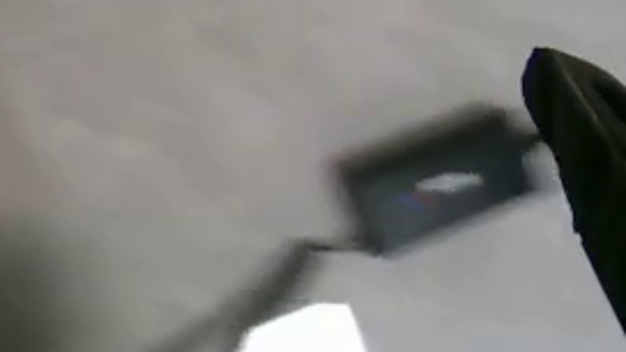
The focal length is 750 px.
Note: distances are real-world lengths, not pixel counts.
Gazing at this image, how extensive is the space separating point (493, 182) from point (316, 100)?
207mm

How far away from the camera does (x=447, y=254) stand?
0.882 meters

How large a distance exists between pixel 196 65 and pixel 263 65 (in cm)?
7.6

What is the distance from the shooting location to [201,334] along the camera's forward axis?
83.0 cm

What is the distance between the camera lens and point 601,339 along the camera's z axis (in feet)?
3.042

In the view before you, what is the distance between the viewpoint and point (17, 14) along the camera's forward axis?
77.2 centimetres

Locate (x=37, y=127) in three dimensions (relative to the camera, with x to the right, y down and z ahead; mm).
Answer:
(-297, -51, 782)

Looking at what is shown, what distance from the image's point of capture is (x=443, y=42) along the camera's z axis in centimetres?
90.1

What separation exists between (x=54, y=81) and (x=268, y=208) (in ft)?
0.896

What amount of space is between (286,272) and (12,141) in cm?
33.0

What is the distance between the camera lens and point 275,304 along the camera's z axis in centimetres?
84.6

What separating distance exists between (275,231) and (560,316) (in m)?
0.333

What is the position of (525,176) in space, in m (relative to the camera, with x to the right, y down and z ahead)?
(0.222, -0.003, 0.856)

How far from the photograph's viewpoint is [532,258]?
907 millimetres

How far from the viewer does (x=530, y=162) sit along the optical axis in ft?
2.817

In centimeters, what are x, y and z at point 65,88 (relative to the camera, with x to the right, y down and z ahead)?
(-27.0, -9.4, 78.9)

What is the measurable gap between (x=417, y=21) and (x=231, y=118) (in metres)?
0.249

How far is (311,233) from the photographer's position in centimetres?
85.5
